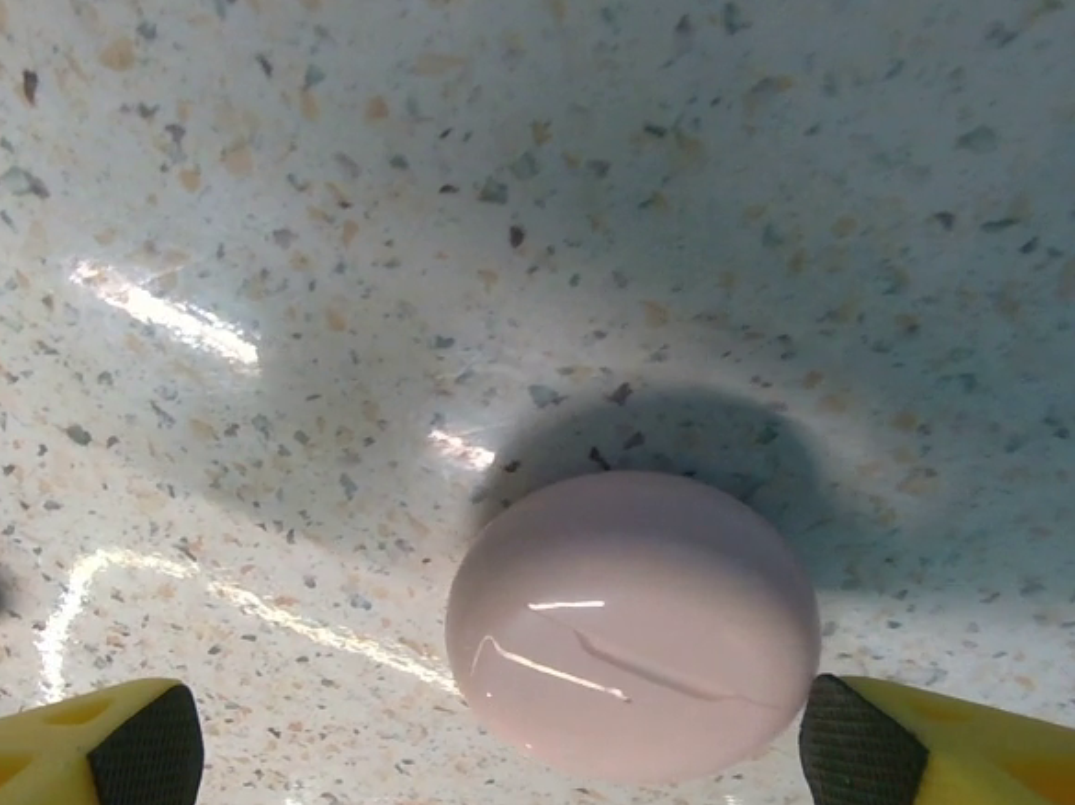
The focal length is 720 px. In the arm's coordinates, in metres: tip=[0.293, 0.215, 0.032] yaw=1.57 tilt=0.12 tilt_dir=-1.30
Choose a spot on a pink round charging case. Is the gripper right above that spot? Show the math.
Pink round charging case: pixel (634, 623)
Going straight down, the gripper lands at: (501, 703)
Gap right in the picture ≈ 0.016 m
Gap up in the picture ≈ 0.015 m
Picture right, in the arm's axes = (cos(yaw), sin(yaw)) = (cos(1.57), sin(1.57)) = (0.001, 1.000)
Picture up, in the arm's axes = (-sin(yaw), cos(yaw)) = (-1.000, 0.001)
Move = gap right × picture right + gap up × picture up = 0.016 × (0.001, 1.000) + 0.015 × (-1.000, 0.001) = (-0.015, 0.016) m
Target = tip + move = (0.293, 0.215) + (-0.015, 0.016) = (0.278, 0.231) m
Distance to move = √((-0.015)² + 0.016²) = 0.022 m
Lined up (within 0.02 m)? 0.022 ≥ 0.02, so no
